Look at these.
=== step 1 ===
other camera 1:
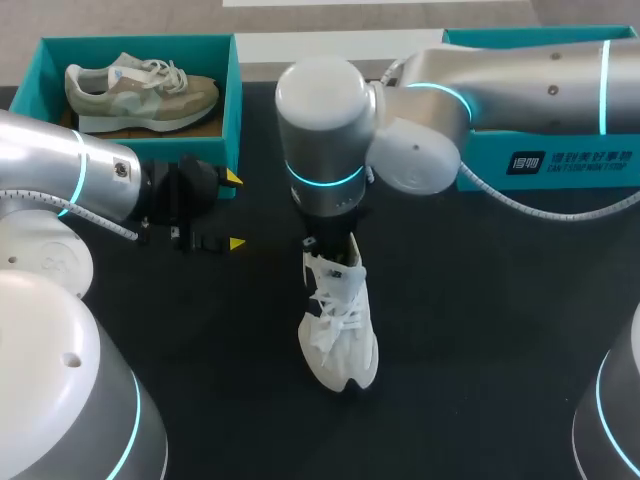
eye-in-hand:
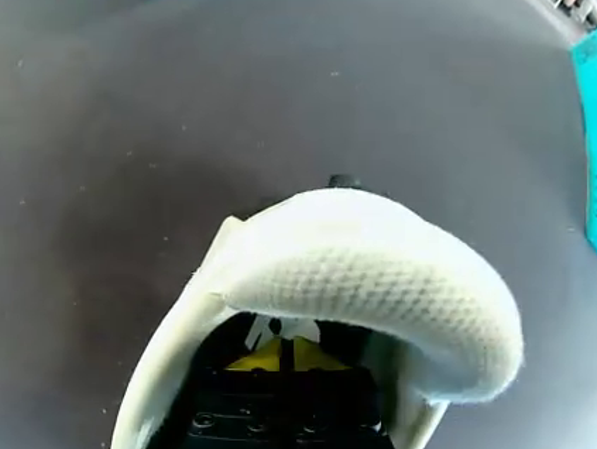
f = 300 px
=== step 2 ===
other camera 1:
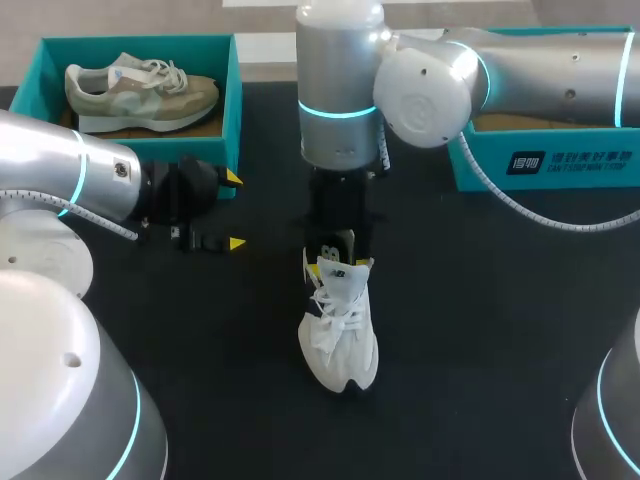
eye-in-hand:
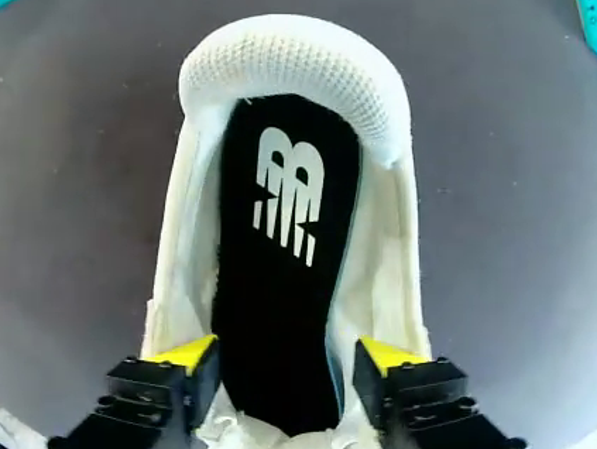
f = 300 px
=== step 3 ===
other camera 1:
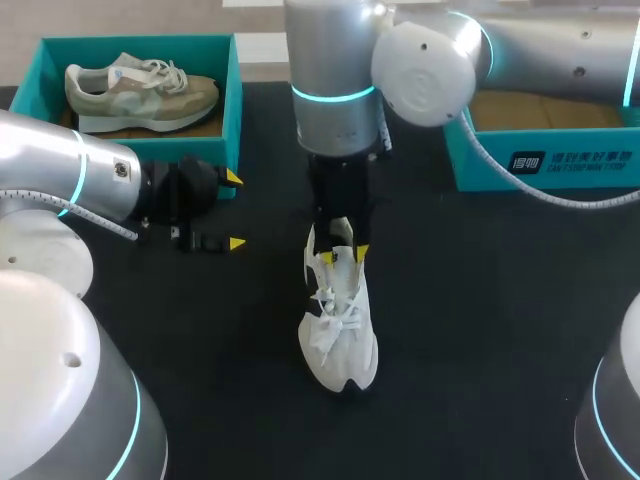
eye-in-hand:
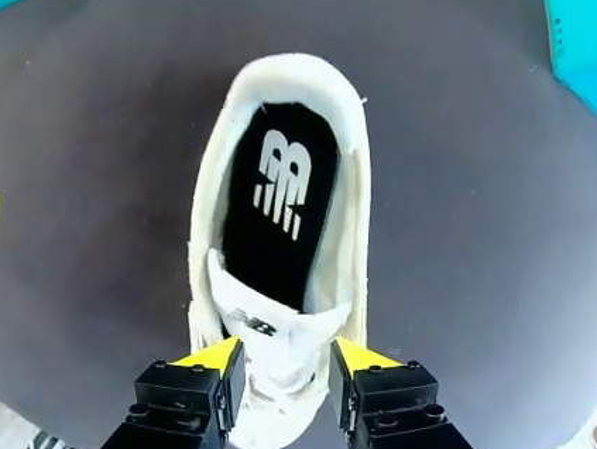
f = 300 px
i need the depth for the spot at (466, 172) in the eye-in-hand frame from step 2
Approx. 0.163 m
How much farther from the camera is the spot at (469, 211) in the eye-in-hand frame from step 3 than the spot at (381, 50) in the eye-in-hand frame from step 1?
0.048 m
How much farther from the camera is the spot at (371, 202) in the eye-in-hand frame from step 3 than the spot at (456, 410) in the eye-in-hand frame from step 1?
0.065 m
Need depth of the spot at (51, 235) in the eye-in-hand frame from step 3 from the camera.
Approx. 0.205 m
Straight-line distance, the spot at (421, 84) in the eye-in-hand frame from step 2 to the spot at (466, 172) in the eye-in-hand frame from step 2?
Approx. 0.061 m
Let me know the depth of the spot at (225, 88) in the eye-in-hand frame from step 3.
Approx. 0.189 m
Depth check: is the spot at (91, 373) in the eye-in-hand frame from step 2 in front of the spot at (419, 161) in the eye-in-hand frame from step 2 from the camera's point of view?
No
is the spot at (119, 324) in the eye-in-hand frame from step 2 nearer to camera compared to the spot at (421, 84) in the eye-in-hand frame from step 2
No
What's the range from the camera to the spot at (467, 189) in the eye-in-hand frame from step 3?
Approx. 0.213 m
